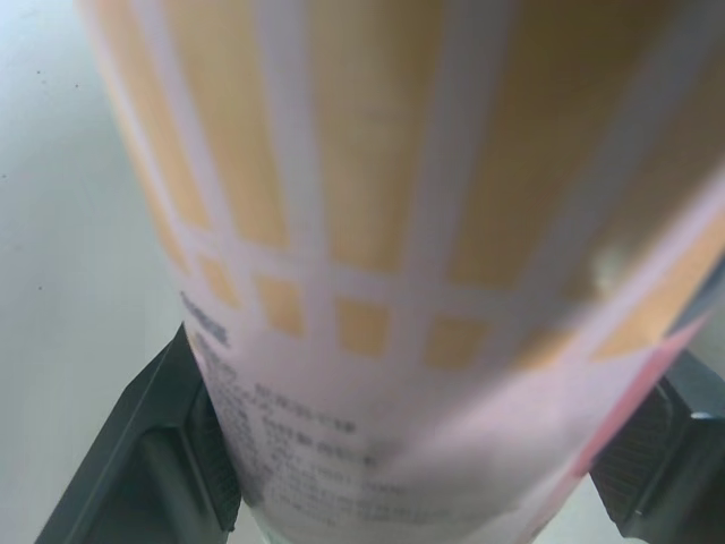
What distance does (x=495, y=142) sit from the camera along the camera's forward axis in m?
0.038

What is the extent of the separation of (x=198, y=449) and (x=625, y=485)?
0.062 m

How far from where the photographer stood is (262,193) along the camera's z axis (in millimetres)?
44

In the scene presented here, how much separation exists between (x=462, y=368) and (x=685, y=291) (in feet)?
0.093

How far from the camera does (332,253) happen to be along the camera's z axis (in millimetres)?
45

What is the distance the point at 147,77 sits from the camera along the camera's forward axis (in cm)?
4.4

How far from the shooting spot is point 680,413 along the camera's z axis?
0.191 feet

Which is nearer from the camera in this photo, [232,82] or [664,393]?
[232,82]

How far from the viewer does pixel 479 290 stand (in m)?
0.045

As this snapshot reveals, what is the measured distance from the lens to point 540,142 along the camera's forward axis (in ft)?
0.125

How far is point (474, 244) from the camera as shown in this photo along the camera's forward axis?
0.043 metres

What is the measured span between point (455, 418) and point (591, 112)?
36mm

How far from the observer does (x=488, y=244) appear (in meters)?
0.043

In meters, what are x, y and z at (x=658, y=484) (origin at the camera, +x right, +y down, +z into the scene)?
(0.040, 0.030, 0.061)

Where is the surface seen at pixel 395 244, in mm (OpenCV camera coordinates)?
(3, -2, 43)

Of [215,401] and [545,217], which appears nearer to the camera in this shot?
[545,217]

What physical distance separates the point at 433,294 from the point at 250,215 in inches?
0.80

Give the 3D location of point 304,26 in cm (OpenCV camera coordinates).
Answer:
(-0.5, -1.9, 3.6)

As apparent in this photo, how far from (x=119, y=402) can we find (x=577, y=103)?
0.065m

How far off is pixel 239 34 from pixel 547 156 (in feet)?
0.093

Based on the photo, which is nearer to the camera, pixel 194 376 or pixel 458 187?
pixel 458 187
